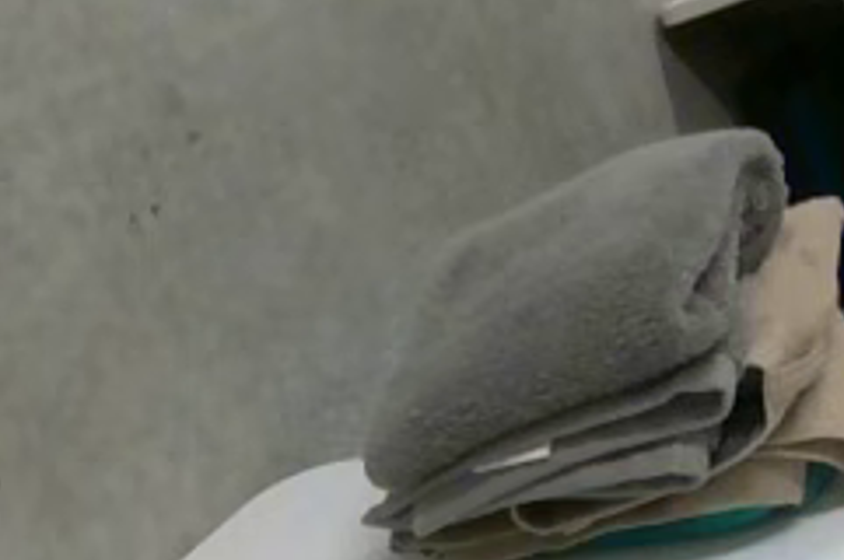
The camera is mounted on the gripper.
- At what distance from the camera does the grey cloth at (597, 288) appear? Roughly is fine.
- ~0.59 meters
